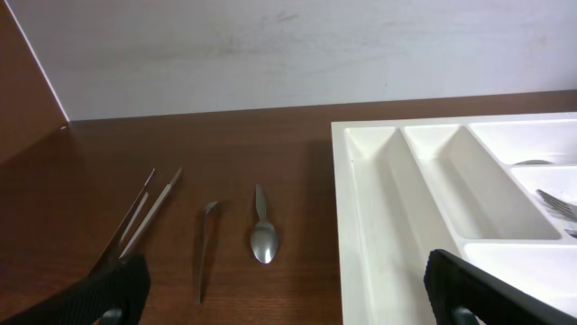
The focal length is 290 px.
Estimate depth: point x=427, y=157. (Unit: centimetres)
About 40.8 cm
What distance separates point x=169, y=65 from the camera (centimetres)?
About 57.1 cm
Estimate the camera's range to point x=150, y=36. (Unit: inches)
About 21.4 in
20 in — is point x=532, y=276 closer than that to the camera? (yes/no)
Yes
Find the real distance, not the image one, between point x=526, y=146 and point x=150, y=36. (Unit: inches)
About 25.1 in
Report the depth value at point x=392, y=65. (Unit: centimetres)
About 54.7 cm
